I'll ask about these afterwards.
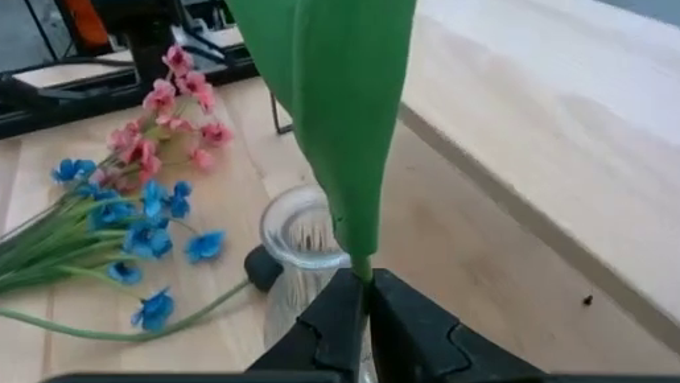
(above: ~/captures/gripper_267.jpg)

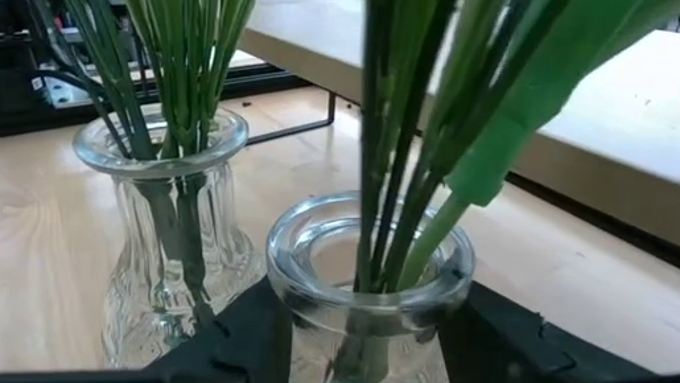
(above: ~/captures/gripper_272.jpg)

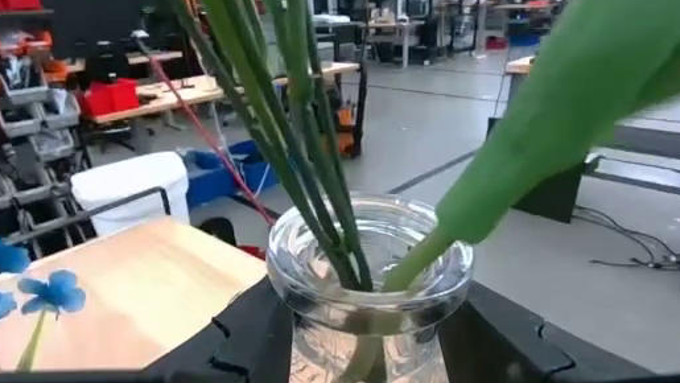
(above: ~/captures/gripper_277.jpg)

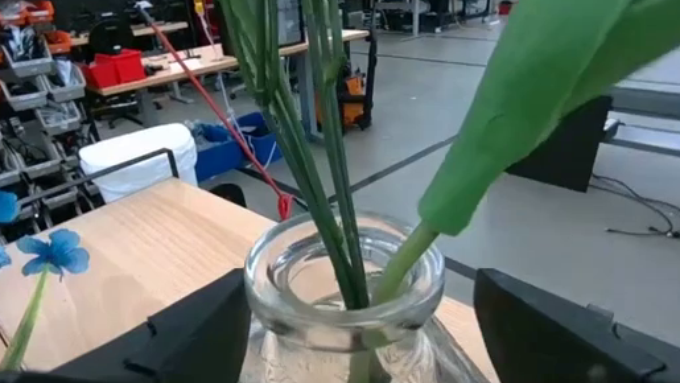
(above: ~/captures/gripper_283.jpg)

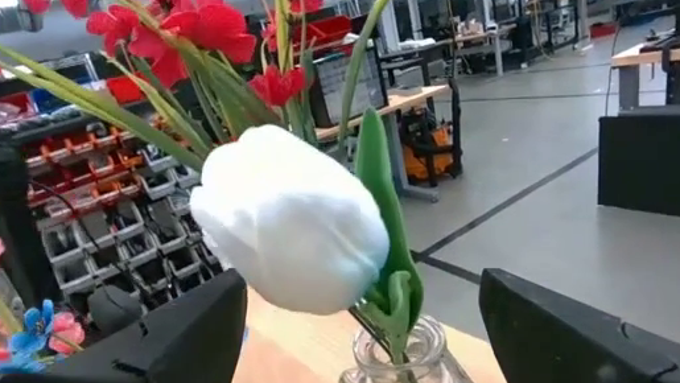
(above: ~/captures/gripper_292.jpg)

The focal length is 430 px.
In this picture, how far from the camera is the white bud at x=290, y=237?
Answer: roughly 4.4 inches
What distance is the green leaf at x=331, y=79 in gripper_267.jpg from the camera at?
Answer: roughly 3.2 inches
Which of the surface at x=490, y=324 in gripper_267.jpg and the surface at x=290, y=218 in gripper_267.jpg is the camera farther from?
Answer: the surface at x=490, y=324 in gripper_267.jpg
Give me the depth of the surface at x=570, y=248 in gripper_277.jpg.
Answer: roughly 84.6 inches
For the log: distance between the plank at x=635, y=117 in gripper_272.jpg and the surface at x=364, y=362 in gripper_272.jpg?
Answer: roughly 3.9 inches
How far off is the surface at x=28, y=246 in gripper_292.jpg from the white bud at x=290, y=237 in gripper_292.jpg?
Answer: roughly 24.7 inches
